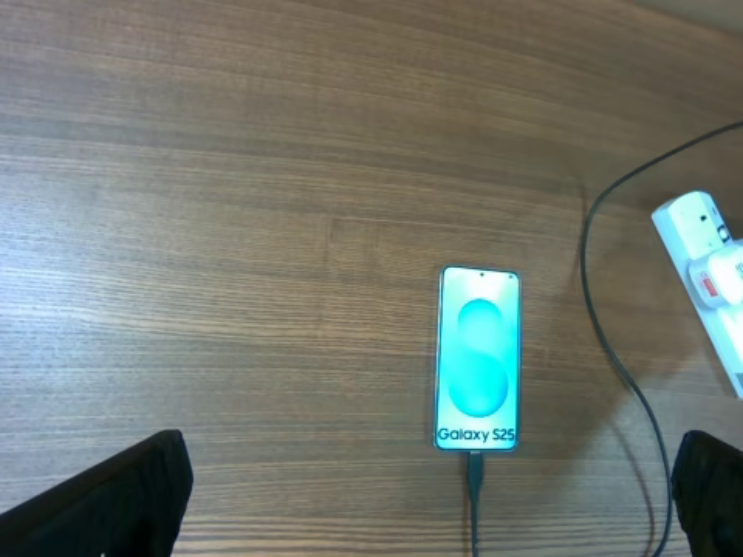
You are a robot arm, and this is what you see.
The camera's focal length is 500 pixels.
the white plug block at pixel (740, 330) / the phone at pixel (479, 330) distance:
0.260 m
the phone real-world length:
0.144 m
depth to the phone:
0.412 m
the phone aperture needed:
0.070 m
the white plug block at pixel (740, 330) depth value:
0.471 m
